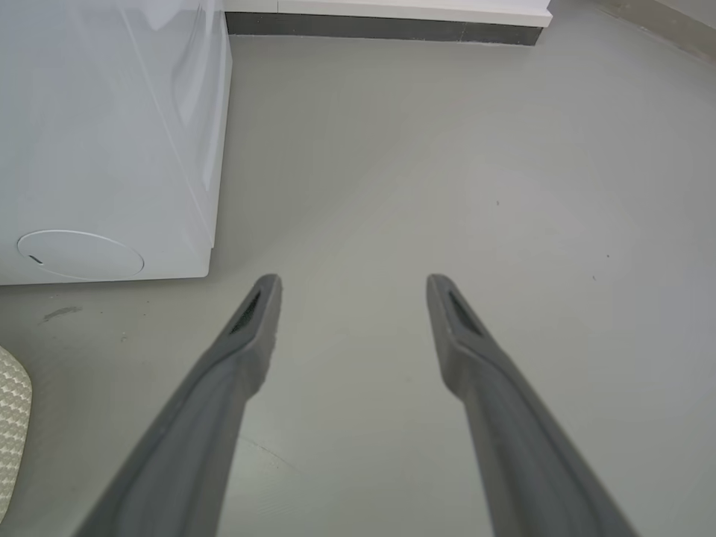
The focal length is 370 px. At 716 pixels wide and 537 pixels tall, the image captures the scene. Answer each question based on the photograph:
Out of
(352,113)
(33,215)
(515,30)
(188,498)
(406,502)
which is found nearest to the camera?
(188,498)

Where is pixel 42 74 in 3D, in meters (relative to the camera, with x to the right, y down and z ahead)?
(-0.186, -0.115, 0.204)

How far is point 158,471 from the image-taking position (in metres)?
0.057

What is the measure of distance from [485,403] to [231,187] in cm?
56.3

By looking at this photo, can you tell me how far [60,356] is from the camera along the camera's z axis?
0.409m

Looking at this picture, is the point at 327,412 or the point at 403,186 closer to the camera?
the point at 327,412

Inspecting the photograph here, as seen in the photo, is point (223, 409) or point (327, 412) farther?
point (327, 412)

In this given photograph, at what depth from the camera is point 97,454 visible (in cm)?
36.8

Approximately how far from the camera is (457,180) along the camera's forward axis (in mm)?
621

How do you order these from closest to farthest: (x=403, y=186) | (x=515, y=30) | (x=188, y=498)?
(x=188, y=498)
(x=403, y=186)
(x=515, y=30)

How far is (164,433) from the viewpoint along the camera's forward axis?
0.063m

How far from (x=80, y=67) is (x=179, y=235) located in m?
0.183

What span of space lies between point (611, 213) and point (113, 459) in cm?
78.2

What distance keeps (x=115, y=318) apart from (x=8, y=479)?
18.4 centimetres

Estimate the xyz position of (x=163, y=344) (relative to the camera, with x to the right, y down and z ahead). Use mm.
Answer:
(-232, 91, 432)

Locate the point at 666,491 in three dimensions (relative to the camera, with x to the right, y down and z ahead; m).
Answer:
(0.356, 0.257, 0.417)

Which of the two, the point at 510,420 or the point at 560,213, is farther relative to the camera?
the point at 560,213

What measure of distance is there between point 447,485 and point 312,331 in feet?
0.746

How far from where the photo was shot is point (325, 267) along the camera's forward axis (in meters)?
0.513

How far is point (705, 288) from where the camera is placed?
56.8 cm

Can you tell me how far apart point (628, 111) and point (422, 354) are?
733 mm

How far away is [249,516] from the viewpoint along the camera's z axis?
36.1 cm

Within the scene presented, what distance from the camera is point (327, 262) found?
517mm
